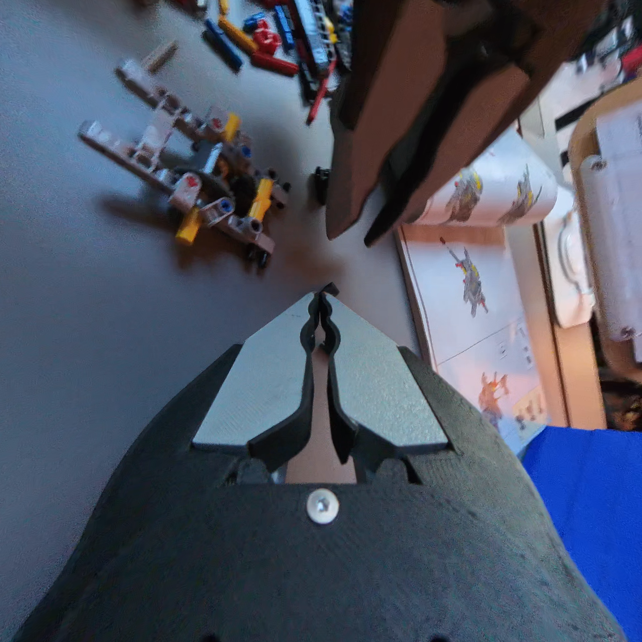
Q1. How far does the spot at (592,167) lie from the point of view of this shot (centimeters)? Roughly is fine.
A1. 30 centimeters

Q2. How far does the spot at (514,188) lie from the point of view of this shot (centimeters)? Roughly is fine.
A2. 24 centimeters

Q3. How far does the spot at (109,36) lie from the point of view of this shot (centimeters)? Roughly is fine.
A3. 13 centimeters

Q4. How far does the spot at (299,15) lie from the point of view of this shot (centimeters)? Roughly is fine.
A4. 17 centimeters

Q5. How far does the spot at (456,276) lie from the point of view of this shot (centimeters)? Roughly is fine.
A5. 25 centimeters

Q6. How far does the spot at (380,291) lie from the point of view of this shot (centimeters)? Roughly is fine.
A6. 21 centimeters

